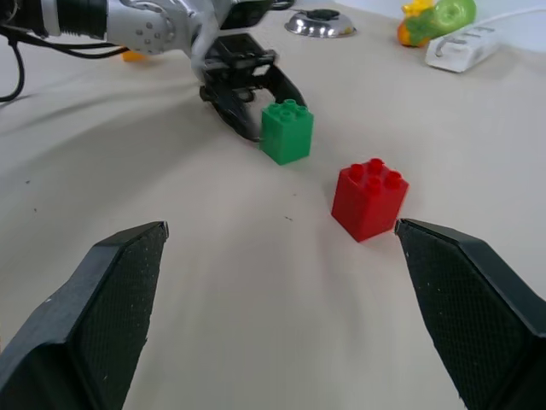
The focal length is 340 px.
Tell me if pixel (x=84, y=100) is nearer to the camera than 89 centimeters. Reply YES or NO. YES
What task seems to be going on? Robot grippers handling toy blocks
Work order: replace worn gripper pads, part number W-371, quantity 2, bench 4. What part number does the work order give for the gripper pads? The part number for the gripper pads is W-371.
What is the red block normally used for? Building toy structures
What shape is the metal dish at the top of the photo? Round
Quick one: depth of the red cube located at (x=368, y=197)? 20.4 centimeters
